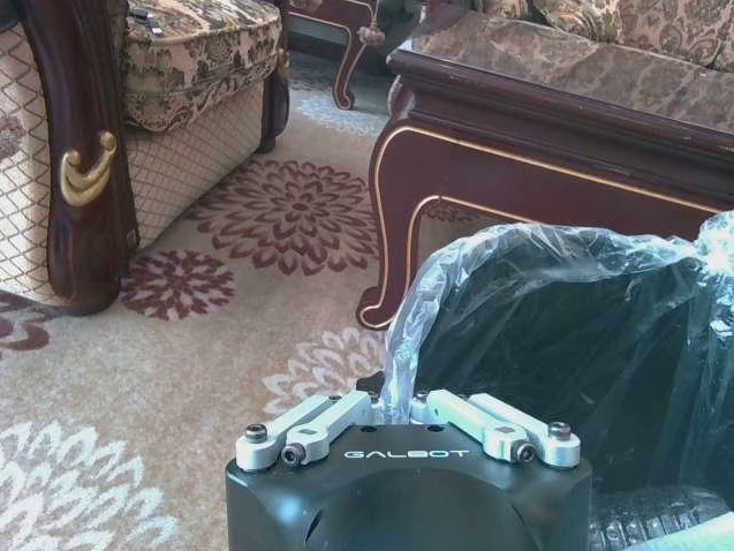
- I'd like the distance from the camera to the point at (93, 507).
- ~0.555 m
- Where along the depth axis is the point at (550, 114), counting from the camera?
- ~0.594 m
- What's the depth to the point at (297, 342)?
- ~0.838 m
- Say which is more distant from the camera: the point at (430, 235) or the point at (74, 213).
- the point at (430, 235)
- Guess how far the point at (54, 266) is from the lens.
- ~0.672 m
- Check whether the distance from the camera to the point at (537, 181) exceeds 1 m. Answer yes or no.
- no
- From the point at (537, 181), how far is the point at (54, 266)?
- ~0.728 m
